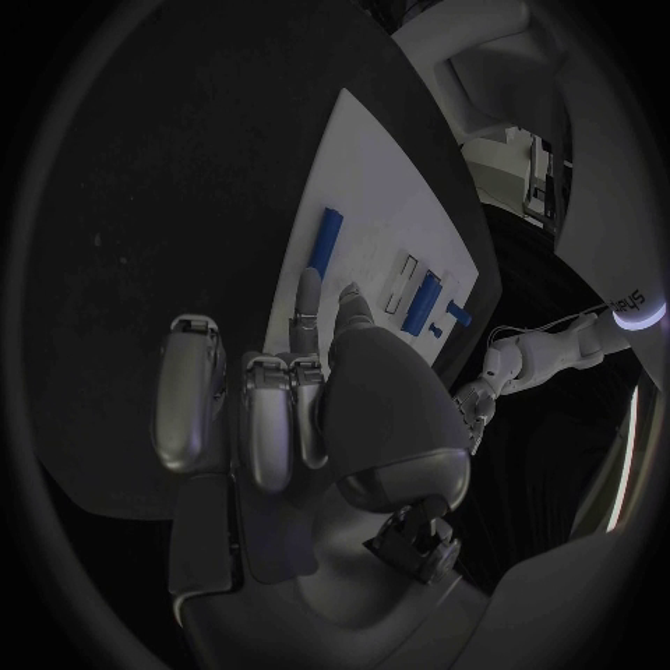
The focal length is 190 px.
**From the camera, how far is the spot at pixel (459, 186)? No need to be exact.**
Close to 19 centimetres.

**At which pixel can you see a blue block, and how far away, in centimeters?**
(423, 302), 21 centimetres

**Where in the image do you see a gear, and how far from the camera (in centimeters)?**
I can't spot any gear.

